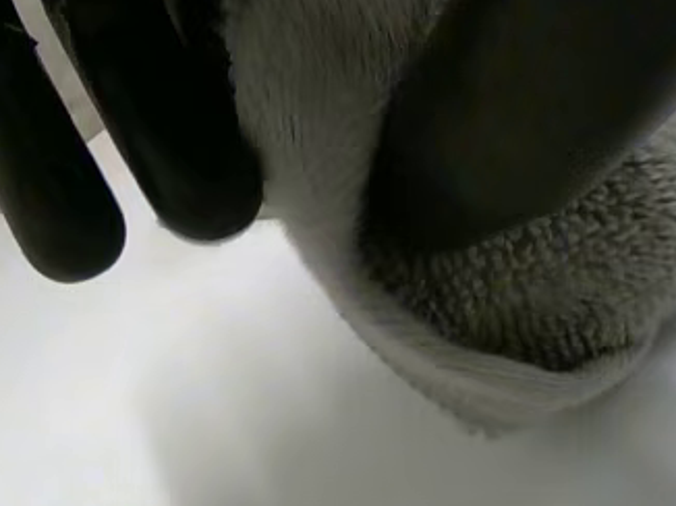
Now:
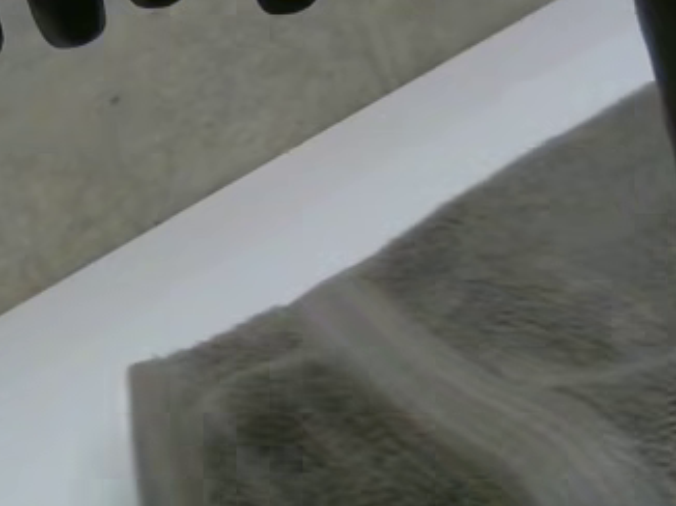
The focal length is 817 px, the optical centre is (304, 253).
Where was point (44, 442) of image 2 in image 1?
[68, 293]
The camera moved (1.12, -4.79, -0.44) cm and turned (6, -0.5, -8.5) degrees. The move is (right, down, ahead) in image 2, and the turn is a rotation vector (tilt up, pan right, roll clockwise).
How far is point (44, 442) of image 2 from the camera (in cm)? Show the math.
Same point in image 1: (68, 293)
Lens distortion: small
With the camera's turn undone = (68, 293) rotated by (-6, 0.5, 8.5) degrees = (64, 344)
Disparity in y = 344 - 442 = -98 px
Pixels from centre = 344 - 253 = 91 px
Depth = (focal length * move down - pixels from centre * move ahead) / disparity = (817 * (-4.79) - 91 * (-0.44)) / (-98) = (-3913.43 - (-40.04)) / (-98) = -3873.39 / (-98) = 39.5 cm
